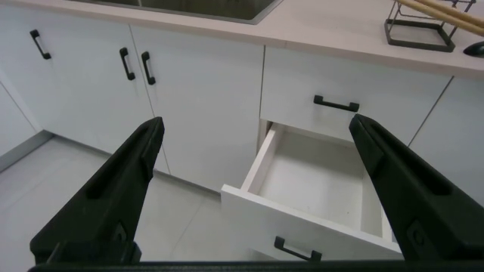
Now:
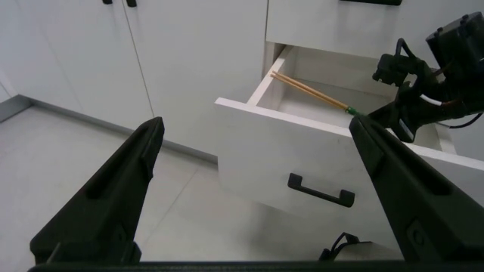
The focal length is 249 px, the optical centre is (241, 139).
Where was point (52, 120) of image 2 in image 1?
[73, 152]
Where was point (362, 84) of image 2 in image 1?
[340, 141]
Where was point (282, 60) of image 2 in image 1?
[273, 132]
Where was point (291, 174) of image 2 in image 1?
[277, 237]
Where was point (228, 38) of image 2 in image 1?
[230, 114]
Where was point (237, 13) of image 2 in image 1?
[237, 99]
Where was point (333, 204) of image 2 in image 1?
[307, 259]
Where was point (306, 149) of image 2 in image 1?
[286, 227]
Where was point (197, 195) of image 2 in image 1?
[203, 225]
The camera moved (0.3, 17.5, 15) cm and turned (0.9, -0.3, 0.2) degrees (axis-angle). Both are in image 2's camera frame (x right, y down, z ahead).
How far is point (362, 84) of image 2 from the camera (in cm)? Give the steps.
In image 1: (340, 141)
Lens distortion: small
With the camera's turn undone = (340, 141) rotated by (-0.9, 0.3, -0.2) degrees = (342, 145)
Disparity in y = 145 - 84 = 61 px
Pixels from centre = 145 - 139 = 6 px
Depth = (focal length * move down - pixels from centre * move ahead) / disparity = (249 * 17.5 - 6 * 15) / 61 = (4357.5 - 90) / 61 = 4267.5 / 61 = 70.0 cm
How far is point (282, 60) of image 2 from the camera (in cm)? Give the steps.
In image 1: (273, 132)
Lens distortion: small
With the camera's turn undone = (273, 132) rotated by (-0.9, 0.3, -0.2) degrees = (274, 136)
Disparity in y = 136 - 60 = 76 px
Pixels from centre = 136 - 139 = -3 px
Depth = (focal length * move down - pixels from centre * move ahead) / disparity = (249 * 17.5 - (-3) * 15) / 76 = (4357.5 - (-45)) / 76 = 4402.5 / 76 = 57.9 cm
